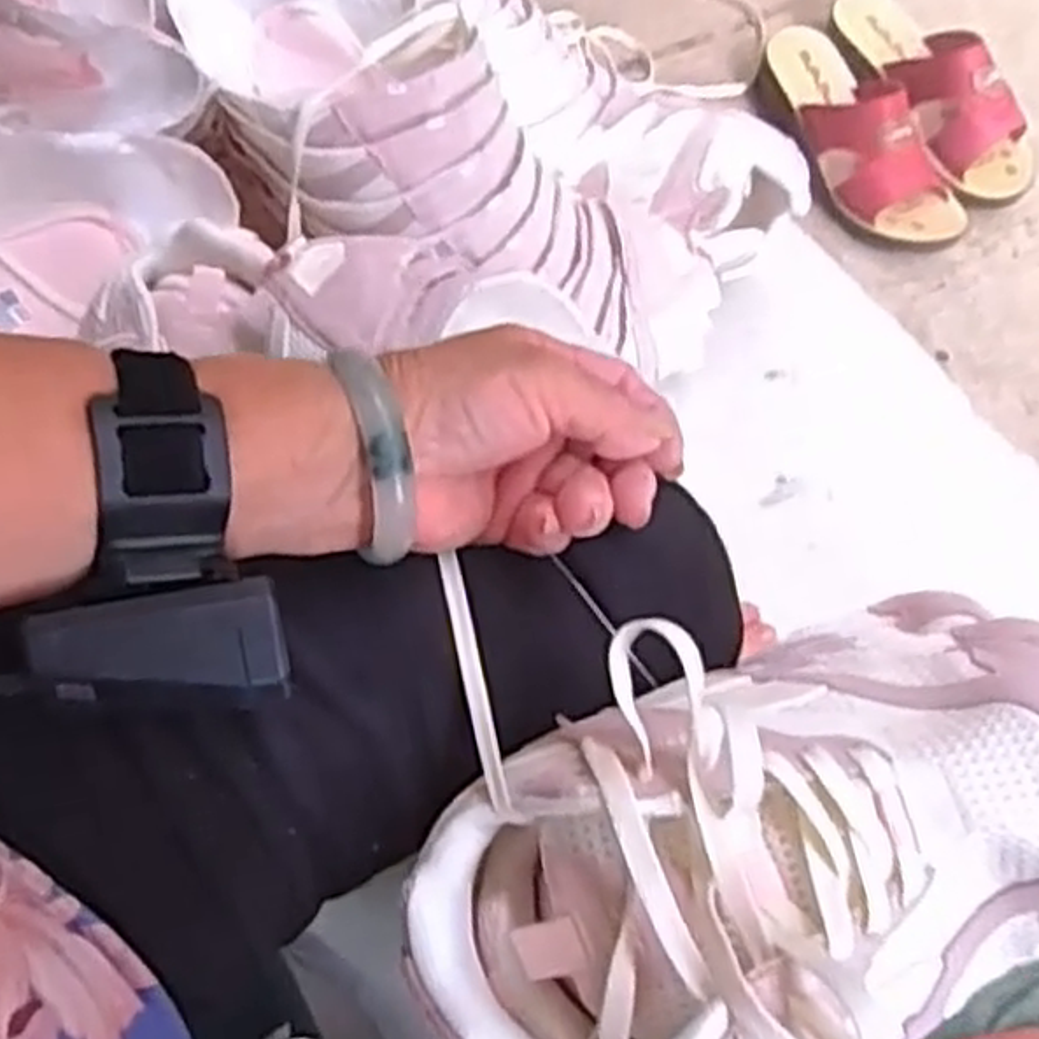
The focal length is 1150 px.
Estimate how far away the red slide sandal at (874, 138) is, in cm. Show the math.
Edges: (794, 23), (927, 250)
Actual size ≈ 21.5 cm
Size in the image = √((927 - 794)² + (250 - 23)²) = 263 px
Depth = focal length × actual size / size in the image = 1150 × 21.5 / 263 = 94.0 cm
